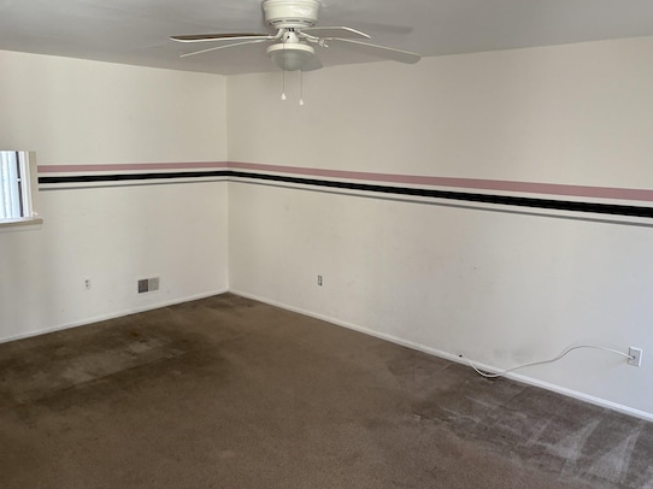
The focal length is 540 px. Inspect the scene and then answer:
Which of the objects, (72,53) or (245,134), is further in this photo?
(245,134)

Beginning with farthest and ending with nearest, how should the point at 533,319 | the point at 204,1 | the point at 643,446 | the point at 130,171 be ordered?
the point at 130,171, the point at 533,319, the point at 643,446, the point at 204,1

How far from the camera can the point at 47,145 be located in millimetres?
4367

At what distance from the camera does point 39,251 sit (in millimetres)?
4425

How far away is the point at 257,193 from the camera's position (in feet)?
18.0

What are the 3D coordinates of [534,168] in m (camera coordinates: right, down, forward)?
(1.40, -0.52, 3.64)

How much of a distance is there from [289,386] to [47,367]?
5.78 ft

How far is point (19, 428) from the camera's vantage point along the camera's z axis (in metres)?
3.10

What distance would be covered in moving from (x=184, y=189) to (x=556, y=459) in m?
3.99

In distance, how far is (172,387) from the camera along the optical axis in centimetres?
365

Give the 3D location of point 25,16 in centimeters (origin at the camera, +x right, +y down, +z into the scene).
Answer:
(-160, -121, 283)

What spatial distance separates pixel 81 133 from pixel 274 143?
171cm

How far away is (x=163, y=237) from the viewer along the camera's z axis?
5.27 m

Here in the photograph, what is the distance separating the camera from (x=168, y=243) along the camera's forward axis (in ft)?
17.5

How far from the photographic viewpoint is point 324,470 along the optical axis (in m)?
2.80

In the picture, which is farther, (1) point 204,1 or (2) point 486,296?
(2) point 486,296

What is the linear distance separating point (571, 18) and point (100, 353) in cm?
385

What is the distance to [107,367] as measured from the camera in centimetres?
391

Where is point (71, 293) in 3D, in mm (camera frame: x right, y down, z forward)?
(-2213, 423, 4671)

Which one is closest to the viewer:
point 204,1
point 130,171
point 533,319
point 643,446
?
point 204,1

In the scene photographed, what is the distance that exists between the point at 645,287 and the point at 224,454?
2.66m

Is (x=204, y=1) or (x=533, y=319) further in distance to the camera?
(x=533, y=319)

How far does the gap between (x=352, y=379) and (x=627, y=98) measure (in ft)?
8.24
